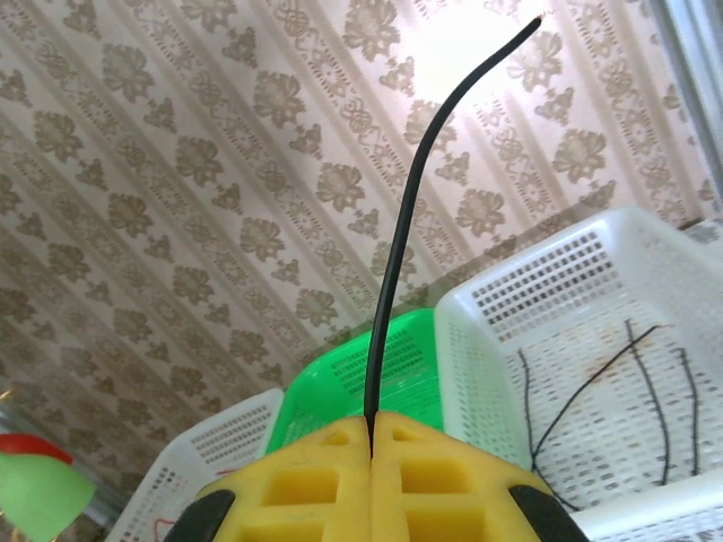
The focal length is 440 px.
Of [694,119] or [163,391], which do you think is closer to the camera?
[694,119]

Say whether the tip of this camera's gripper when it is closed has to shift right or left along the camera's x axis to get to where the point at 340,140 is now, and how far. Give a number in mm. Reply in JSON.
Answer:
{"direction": "left", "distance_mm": 33}

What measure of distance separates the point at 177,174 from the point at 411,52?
34.9cm

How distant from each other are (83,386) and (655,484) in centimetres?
86.4

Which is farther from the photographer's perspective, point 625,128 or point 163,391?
point 163,391

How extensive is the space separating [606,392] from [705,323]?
0.110 metres

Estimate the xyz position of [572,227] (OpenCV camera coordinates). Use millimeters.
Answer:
(251, -52, 532)

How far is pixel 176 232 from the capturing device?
0.644 m

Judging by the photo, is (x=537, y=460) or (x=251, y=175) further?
(x=251, y=175)

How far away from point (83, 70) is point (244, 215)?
0.875ft

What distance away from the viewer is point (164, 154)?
59.4 cm

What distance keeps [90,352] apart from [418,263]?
0.581 meters

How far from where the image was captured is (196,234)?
25.34 inches

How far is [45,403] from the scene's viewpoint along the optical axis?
2.668ft

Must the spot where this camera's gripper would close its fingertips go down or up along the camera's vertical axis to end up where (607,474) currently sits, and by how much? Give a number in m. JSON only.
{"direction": "down", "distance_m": 0.142}

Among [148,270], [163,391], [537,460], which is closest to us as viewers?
[537,460]

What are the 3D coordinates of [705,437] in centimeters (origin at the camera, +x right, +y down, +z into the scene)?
(27.8, 13.6, 35.6)

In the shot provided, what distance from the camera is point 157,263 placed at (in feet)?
2.194

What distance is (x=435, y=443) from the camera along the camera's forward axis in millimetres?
77

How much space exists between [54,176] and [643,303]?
0.788 m

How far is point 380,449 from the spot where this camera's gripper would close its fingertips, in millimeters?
19

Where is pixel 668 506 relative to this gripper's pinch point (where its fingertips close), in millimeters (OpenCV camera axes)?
(171, 98, 154)

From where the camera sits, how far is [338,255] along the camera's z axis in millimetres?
643

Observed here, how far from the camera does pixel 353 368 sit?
0.655m

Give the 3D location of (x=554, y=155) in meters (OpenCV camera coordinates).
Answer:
(0.242, -0.148, 0.562)

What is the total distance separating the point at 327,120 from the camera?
1.844ft

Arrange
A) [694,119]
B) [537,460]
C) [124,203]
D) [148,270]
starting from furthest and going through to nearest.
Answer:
[148,270] > [124,203] > [694,119] > [537,460]
